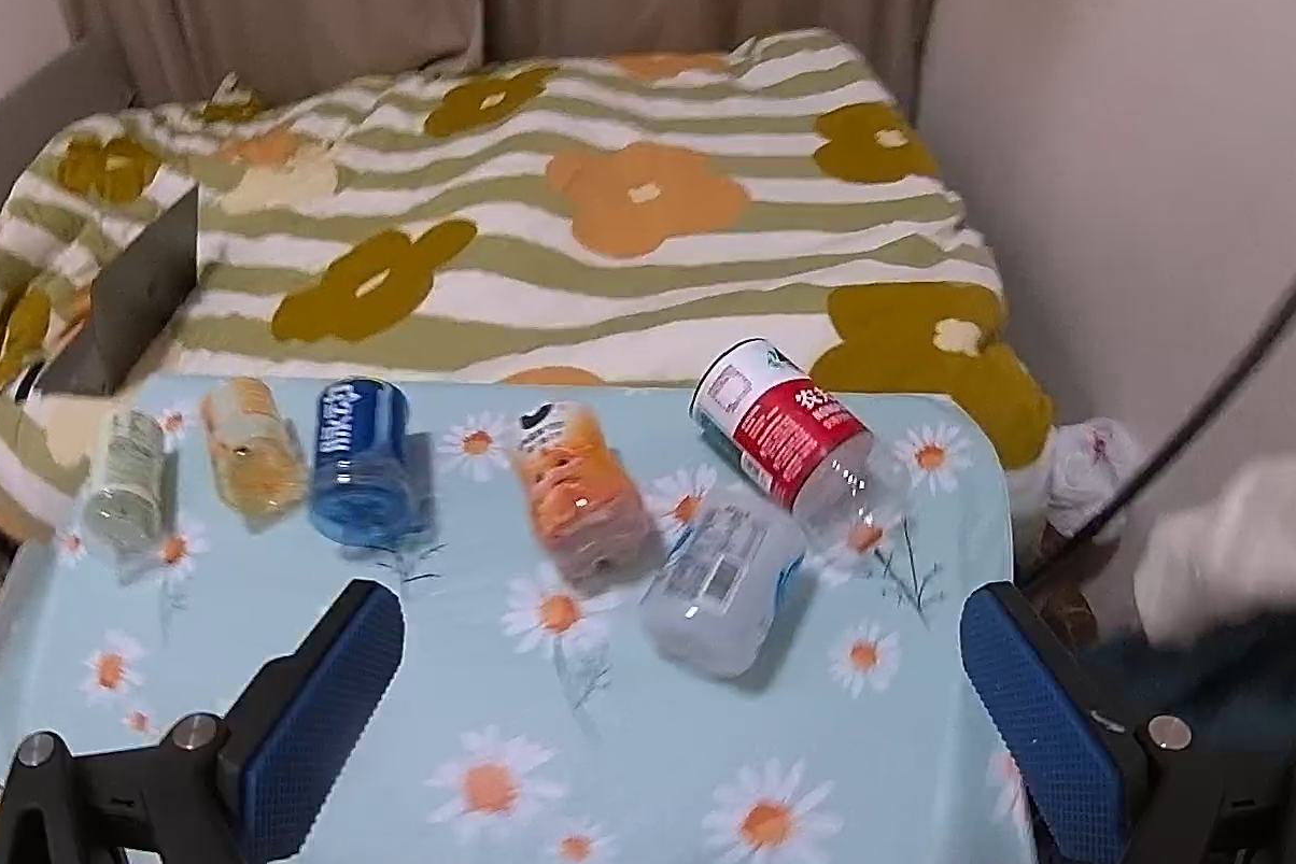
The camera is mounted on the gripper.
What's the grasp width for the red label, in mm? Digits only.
54
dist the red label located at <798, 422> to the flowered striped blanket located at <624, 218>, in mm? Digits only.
610
